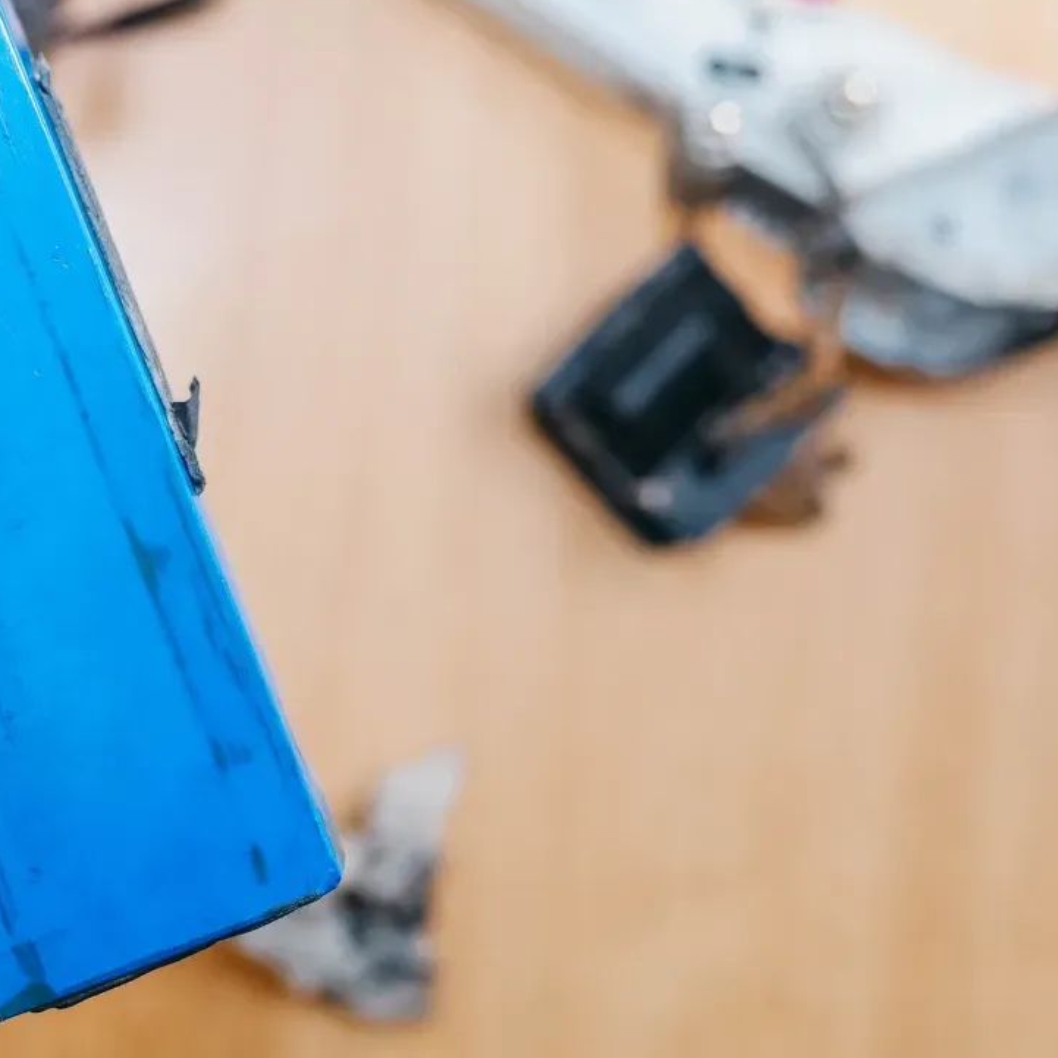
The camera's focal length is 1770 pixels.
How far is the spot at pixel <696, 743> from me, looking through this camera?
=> 51.7 cm
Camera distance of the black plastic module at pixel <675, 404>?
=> 51.9 cm
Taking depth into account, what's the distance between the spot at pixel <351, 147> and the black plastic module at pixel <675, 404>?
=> 12.4 cm
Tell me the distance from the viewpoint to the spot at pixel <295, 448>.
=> 52.4 cm
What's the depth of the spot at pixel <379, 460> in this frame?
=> 52.5 cm
